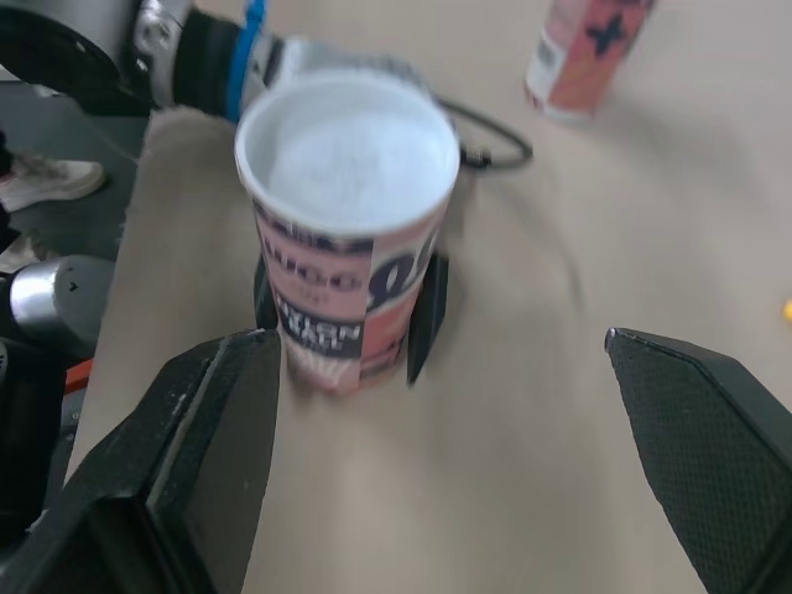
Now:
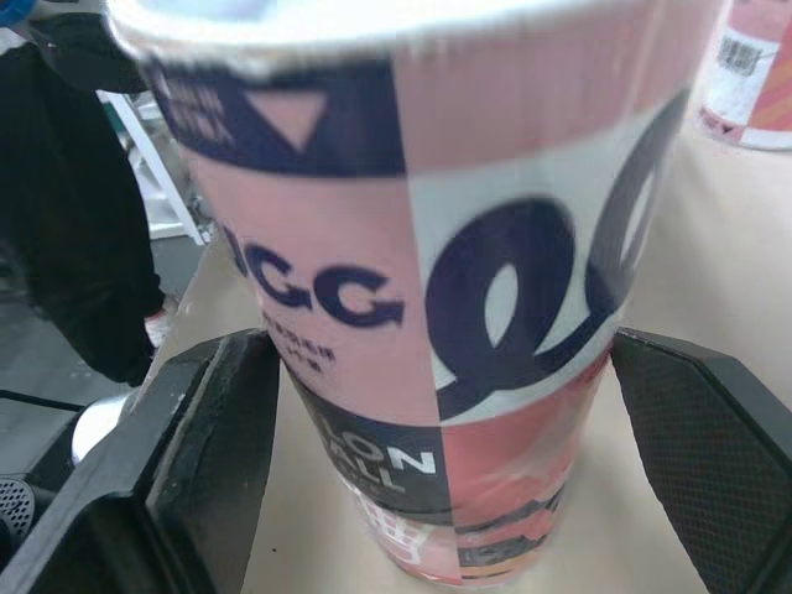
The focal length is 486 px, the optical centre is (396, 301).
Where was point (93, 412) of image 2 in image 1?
[24, 282]
